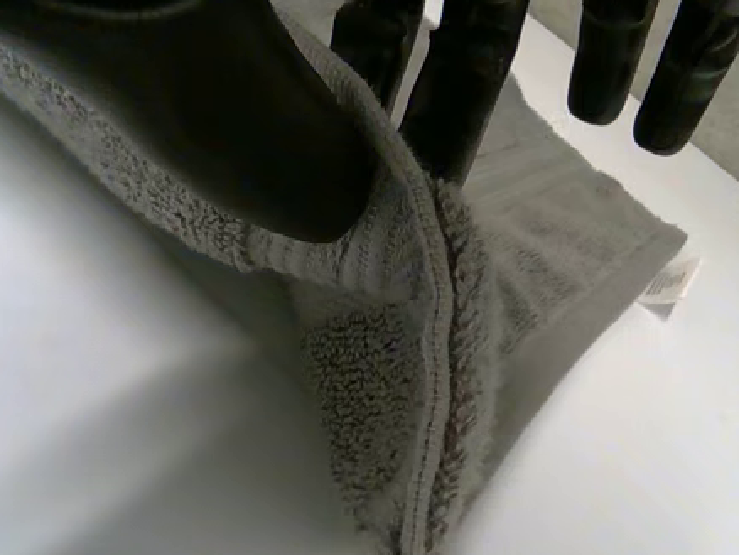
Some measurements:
For this image, determine the depth of the spot at pixel (539, 297).
30.0 cm
Depth to the spot at pixel (709, 338), please.
34.7 cm
In this picture, how far from the camera is the spot at pixel (34, 474)?
16.5 cm
Give me the depth of the spot at pixel (507, 307).
28.8 cm
Checking: how far is the spot at pixel (729, 260) from my camera right now?
44.2 cm
camera to the spot at pixel (46, 331) distance pls
18.9 cm
camera to the spot at pixel (694, 216) distance pls
47.4 cm
